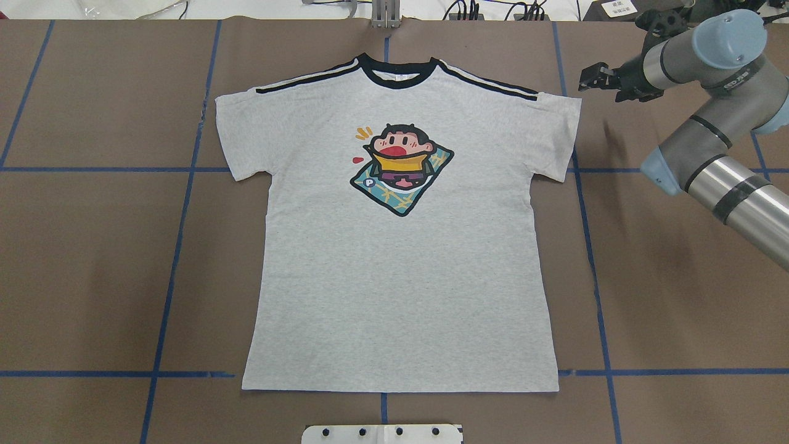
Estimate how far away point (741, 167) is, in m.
0.621
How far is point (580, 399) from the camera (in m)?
0.744
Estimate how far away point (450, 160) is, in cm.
90.5
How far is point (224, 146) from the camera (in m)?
0.908
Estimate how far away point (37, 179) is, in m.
0.880
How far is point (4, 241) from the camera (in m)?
0.830
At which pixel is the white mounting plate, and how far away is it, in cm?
(347, 433), 70.8 cm
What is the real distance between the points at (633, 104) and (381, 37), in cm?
59.7
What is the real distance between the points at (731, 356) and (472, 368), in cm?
47.0
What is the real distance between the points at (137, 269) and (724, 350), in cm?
109.9
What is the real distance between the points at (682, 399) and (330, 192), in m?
0.741
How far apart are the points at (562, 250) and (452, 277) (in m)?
0.225
